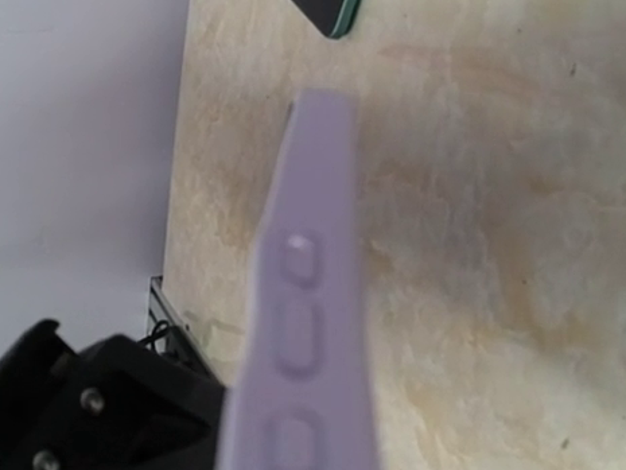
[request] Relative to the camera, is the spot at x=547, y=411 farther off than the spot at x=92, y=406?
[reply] Yes.
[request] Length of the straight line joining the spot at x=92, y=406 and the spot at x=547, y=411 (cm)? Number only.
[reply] 17.7
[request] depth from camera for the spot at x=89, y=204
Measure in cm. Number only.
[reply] 79.0
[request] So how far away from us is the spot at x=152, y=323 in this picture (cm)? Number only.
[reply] 84.5
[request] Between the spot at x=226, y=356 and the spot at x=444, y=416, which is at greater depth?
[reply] spot at x=226, y=356
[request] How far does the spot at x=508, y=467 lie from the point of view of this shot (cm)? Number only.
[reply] 28.0
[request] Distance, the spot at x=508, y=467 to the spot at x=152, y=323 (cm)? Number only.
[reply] 63.3
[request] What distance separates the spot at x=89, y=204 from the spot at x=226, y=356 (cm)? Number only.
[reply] 30.6
